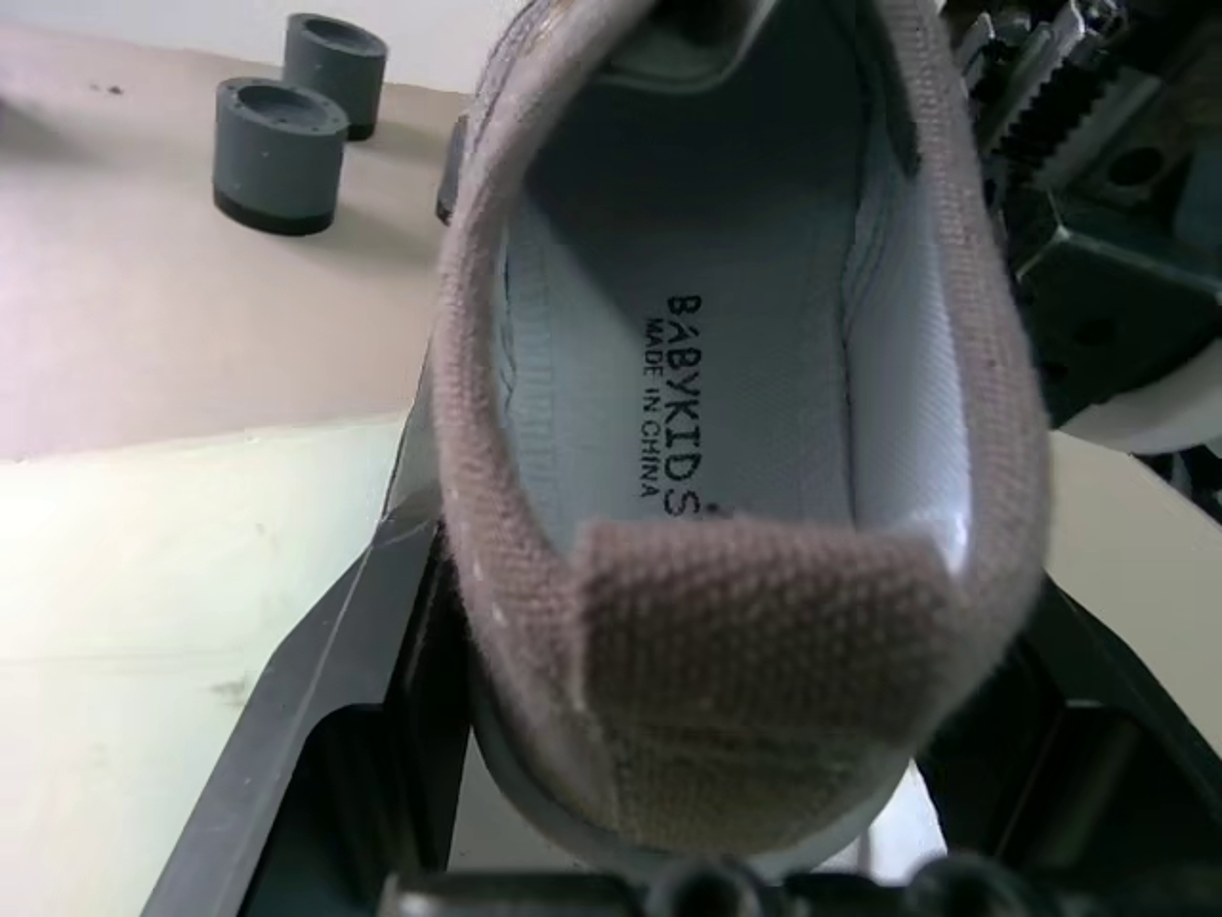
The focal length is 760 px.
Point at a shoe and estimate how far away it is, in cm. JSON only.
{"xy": [745, 428], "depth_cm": 10.4}
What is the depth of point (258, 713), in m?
0.062
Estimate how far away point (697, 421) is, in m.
0.106
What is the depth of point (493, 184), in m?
0.062
